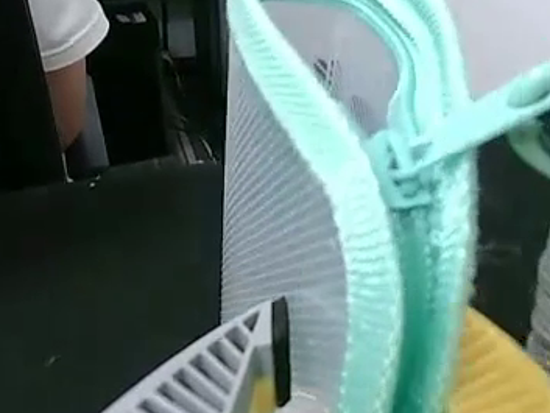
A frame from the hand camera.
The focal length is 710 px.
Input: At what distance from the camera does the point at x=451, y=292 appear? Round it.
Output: 10 cm
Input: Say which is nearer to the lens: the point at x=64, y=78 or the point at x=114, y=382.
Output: the point at x=114, y=382
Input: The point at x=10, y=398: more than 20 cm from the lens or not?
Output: yep
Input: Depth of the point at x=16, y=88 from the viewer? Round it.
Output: 57 cm
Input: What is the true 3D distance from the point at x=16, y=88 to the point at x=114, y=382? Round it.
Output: 32 cm
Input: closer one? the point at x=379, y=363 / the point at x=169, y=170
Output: the point at x=379, y=363
